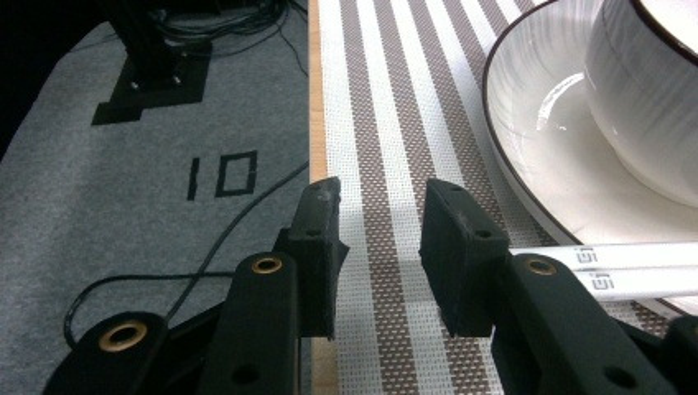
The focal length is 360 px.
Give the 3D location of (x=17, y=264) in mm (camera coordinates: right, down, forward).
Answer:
(-803, 159, 859)

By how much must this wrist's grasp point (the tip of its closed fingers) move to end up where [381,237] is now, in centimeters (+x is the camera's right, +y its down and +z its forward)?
(0.3, 0.8, 3.1)

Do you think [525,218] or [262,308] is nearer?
[262,308]

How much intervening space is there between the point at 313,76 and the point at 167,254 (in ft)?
2.621

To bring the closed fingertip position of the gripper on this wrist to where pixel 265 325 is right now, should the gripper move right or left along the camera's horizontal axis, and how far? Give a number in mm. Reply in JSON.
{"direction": "left", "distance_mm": 23}

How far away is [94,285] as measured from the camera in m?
0.818

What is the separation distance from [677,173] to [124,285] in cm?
96.0

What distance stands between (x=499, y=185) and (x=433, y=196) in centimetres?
7.2

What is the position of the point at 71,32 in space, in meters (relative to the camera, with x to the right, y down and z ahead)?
(-0.832, -0.499, 1.064)

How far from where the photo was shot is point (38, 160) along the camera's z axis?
1040mm

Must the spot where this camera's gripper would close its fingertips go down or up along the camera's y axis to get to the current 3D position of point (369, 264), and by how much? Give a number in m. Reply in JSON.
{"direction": "down", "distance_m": 0.018}

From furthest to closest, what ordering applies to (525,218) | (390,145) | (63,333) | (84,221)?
(84,221), (63,333), (390,145), (525,218)

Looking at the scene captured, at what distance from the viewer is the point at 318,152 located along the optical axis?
17.1 cm

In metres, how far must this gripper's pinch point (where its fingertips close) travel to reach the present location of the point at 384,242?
0.032

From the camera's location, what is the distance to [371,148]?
0.170 m

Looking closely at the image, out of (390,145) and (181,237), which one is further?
(181,237)

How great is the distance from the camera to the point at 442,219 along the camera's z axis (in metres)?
0.091

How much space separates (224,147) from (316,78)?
89.1 cm

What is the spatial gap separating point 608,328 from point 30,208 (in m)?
1.263

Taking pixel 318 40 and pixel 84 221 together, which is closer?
pixel 318 40

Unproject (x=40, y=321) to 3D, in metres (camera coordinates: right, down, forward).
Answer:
(-0.678, 0.271, 0.780)

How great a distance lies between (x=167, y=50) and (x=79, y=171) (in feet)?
1.511

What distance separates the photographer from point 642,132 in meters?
0.106

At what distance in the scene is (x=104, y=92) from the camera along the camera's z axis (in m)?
1.184

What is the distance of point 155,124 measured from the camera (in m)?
1.089

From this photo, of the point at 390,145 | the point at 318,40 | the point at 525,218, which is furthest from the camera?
the point at 318,40

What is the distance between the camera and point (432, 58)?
20.5 cm
